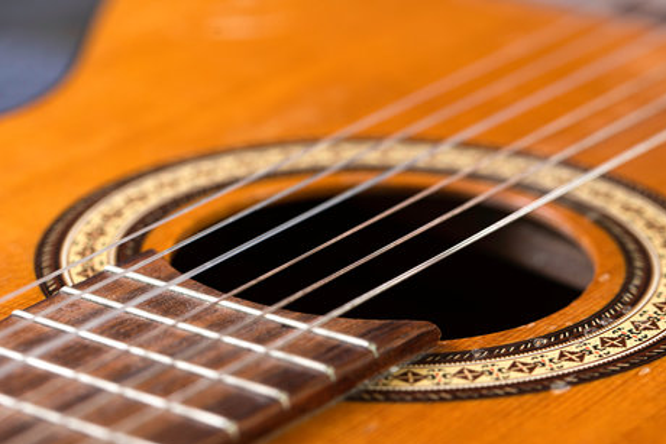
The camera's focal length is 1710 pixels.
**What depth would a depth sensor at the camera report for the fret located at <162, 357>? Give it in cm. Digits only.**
29.7

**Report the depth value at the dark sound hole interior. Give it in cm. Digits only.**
37.8

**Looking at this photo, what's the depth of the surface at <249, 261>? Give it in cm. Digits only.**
37.4

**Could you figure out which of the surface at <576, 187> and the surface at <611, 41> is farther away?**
surface at <611, 41>

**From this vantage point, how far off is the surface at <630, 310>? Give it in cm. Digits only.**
32.3

